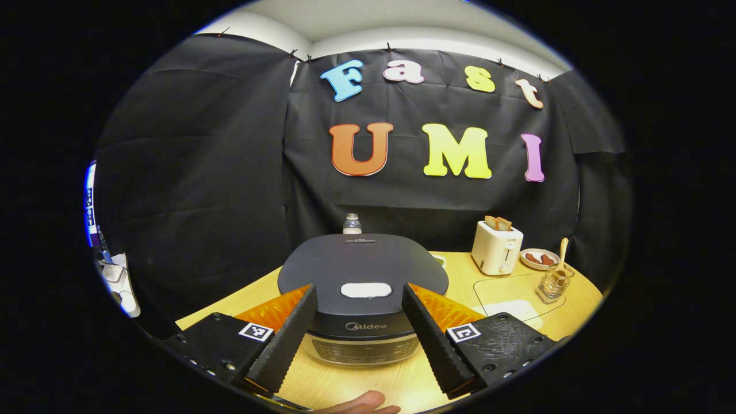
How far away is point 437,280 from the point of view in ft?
0.592

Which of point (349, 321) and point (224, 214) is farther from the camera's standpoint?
point (224, 214)

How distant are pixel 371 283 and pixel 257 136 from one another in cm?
92.7

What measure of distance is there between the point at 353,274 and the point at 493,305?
0.389 metres

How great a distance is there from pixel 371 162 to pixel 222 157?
715mm

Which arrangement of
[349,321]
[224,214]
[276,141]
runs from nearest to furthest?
[349,321]
[224,214]
[276,141]

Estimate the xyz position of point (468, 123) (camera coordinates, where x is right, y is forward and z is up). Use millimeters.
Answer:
(509, 725, 500)

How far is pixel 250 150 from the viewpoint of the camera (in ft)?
2.336

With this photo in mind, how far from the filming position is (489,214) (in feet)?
2.482

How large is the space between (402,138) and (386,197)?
13.20 inches

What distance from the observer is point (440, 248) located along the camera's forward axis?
33.04 inches

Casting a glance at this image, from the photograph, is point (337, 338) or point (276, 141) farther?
point (276, 141)

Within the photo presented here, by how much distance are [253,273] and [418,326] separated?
39.28 inches

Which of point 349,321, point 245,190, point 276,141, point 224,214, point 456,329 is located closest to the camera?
point 456,329

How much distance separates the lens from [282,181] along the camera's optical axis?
88.5cm

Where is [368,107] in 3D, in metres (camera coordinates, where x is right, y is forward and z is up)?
(0.000, 0.801, 0.599)

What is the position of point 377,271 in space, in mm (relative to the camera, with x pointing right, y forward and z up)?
(11, 205, -82)

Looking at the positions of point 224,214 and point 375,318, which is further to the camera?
point 224,214

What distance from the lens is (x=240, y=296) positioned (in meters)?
0.330

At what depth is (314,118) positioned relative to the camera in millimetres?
837

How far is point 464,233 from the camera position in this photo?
80.0 cm

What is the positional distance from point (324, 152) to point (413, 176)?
45.6 centimetres

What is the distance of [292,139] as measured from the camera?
0.846m
